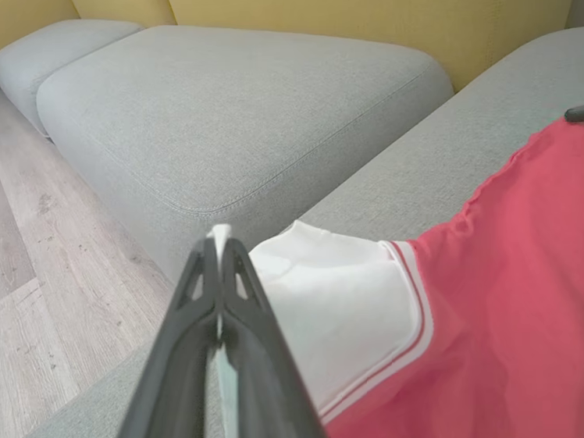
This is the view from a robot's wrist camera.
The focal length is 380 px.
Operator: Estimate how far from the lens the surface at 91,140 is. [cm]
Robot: About 72.9 centimeters.
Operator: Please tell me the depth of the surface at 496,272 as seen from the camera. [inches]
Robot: Looks like 10.2 inches.
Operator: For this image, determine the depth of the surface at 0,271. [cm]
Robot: I'd say 96.2 centimeters.
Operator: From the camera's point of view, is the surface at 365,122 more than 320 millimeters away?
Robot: Yes
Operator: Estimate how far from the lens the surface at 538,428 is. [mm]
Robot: Somewhere near 196 millimeters.
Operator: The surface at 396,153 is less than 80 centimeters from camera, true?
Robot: Yes
